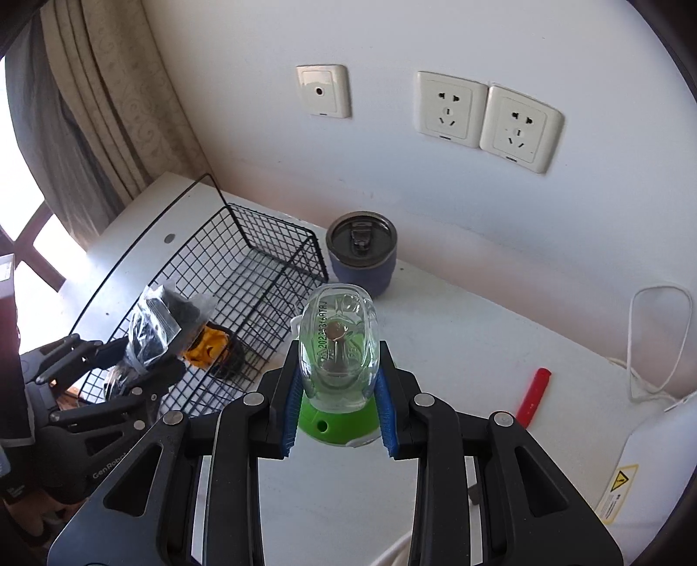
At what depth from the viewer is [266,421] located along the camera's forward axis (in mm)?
74

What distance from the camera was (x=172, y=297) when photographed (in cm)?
16.8

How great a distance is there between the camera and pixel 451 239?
1.323 ft

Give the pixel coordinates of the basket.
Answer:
(279,266)

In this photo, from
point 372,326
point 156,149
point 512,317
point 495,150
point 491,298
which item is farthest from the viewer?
point 156,149

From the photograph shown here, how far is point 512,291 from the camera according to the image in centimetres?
39.1

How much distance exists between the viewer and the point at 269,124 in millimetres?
433

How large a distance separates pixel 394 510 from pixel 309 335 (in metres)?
0.230

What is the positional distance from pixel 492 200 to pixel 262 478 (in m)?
0.439

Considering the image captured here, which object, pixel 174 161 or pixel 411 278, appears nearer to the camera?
pixel 411 278

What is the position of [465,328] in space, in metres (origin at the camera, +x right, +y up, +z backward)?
(0.151, -0.052, -0.288)

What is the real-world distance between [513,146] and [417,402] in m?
0.298

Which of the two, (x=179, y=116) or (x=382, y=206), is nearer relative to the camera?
(x=382, y=206)

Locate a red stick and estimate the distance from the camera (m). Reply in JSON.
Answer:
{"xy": [534, 396], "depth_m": 0.216}

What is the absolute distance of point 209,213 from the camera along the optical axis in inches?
18.46

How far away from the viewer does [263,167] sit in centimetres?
55.4

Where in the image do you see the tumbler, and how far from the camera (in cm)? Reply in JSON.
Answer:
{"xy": [362, 253], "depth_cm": 26.7}

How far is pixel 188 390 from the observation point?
290 millimetres

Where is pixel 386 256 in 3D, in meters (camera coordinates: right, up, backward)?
(0.048, 0.027, -0.256)

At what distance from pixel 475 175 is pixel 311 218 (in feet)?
1.288
